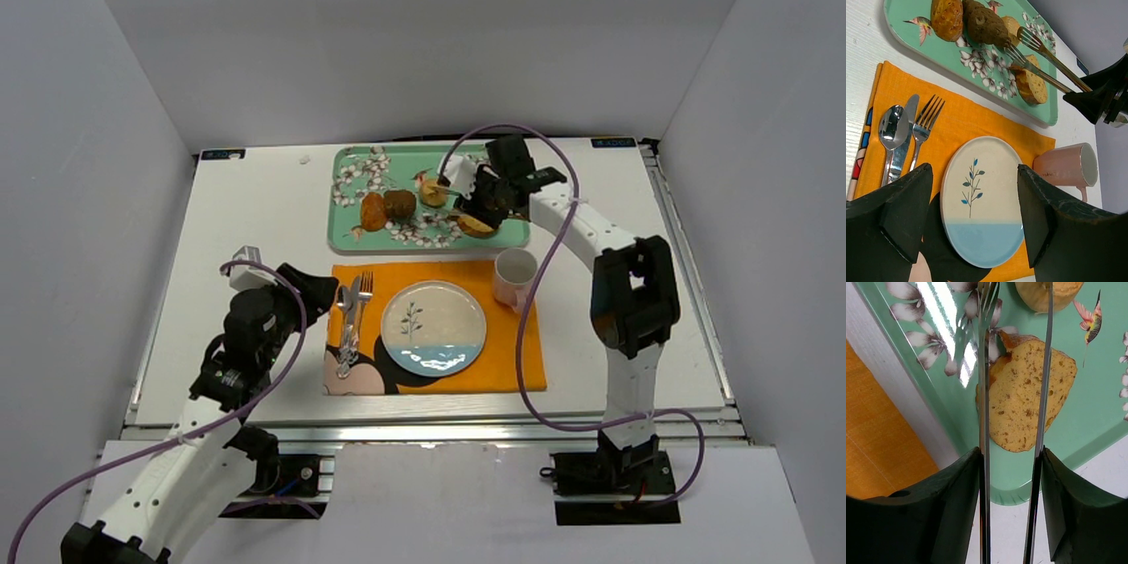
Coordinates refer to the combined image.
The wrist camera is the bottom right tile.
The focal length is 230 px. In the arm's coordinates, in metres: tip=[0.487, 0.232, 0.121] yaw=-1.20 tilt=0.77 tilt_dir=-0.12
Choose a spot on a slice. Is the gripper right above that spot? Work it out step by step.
Slice: pixel (1026, 393)
Where the gripper would land: (975, 422)
Gap right in the image ≈ 0.046 m
Gap up in the image ≈ 0.029 m
Image right, in the arm's axes = (cos(yaw), sin(yaw)) = (cos(-1.20), sin(-1.20)) = (0.362, -0.932)
Image up, in the arm's axes = (-sin(yaw), cos(yaw)) = (0.932, 0.362)
Move = gap right · image right + gap up · image up = 0.046 · (0.362, -0.932) + 0.029 · (0.932, 0.362) = (0.044, -0.032) m
Goal = tip + move = (0.487, 0.232) + (0.044, -0.032) = (0.531, 0.200) m
Distance to move = √(0.044² + (-0.032)²) = 0.054 m
Lined up (within 0.02 m)? 0.054 ≥ 0.02, so no
